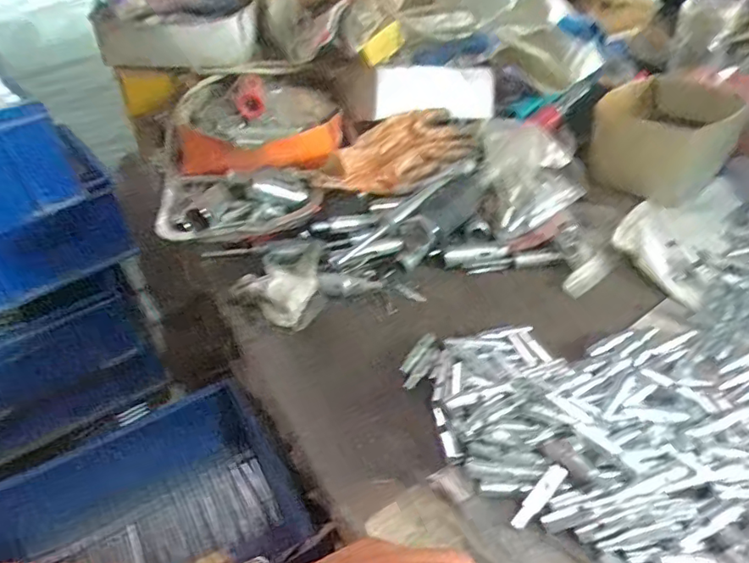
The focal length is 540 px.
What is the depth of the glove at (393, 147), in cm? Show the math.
Edge pixels: (320, 187), (446, 111)
Actual span ≈ 16.8 cm
Span in the image = sqrt((446 - 320)^2 + (187 - 111)^2) = 147 px
Distance = focal length * actual span / span in the image = 540 * 16.8 / 147 = 61.7 cm
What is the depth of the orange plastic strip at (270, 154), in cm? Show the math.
Edge pixels: (179, 152), (342, 137)
Actual span ≈ 18.3 cm
Span in the image = sqrt((342 - 179)^2 + (152 - 137)^2) = 164 px
Distance = focal length * actual span / span in the image = 540 * 18.3 / 164 = 60.3 cm
